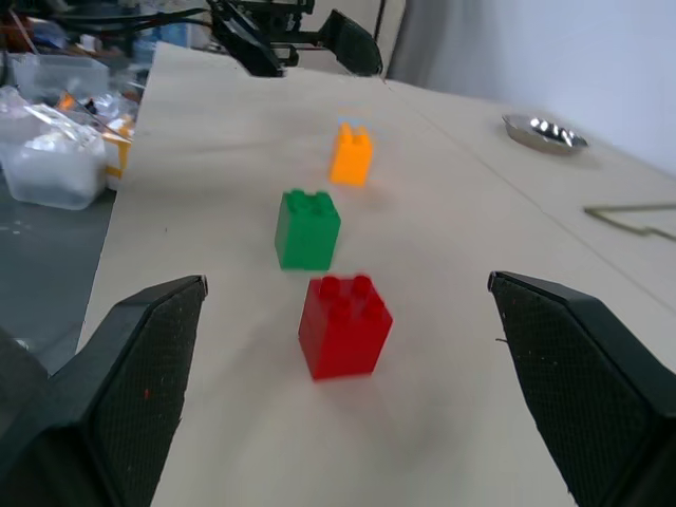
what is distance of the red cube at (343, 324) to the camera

Roughly 17.8 cm from the viewpoint.

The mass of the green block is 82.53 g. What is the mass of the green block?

82.53 g

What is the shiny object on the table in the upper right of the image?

A metal dish

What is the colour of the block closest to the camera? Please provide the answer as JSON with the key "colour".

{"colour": "red"}

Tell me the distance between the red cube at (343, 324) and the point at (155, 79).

Close to 47.2 cm.

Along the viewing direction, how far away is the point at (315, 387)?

19.2 cm.

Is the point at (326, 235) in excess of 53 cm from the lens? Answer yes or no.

No

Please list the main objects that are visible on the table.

Three toy blocks, a shiny metal dish and a bent thin strip

